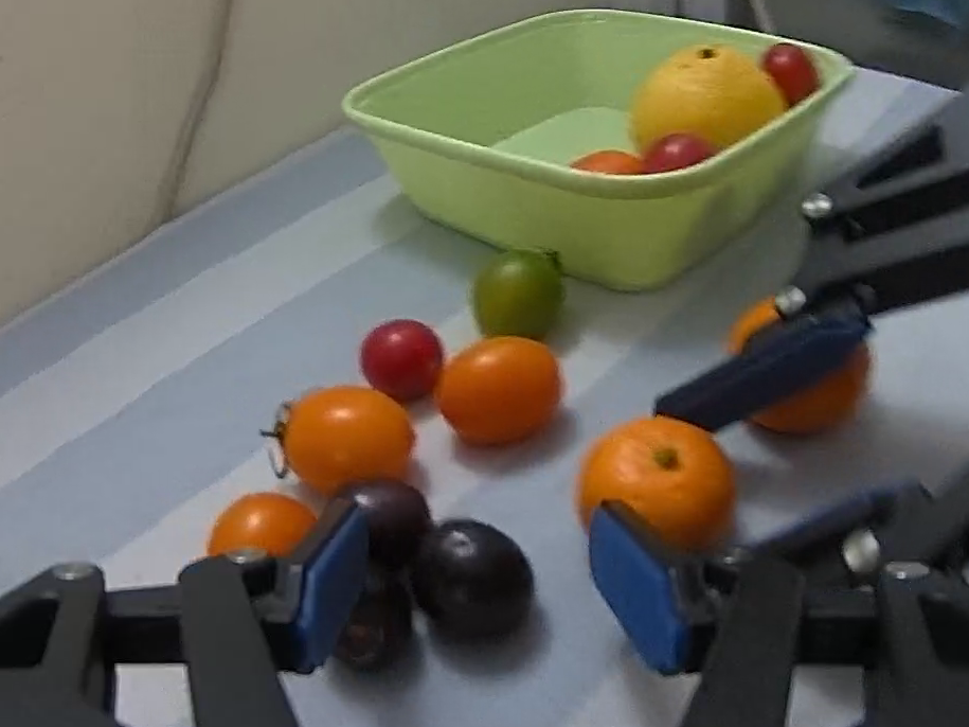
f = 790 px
- Copying the photo's arrangement of the large yellow fruit near (714, 92) and the small red tomato near (402, 355) onto a shelf, which side would the small red tomato near (402, 355) occupy, right or left?
- left
- Would pulling the small red tomato near (402, 355) toward the large yellow fruit near (714, 92) mean dragging it to the left in the image?
- no
- If you spun the picture half a turn, which of the large yellow fruit near (714, 92) or the small red tomato near (402, 355) would sit higher in the frame?
- the small red tomato
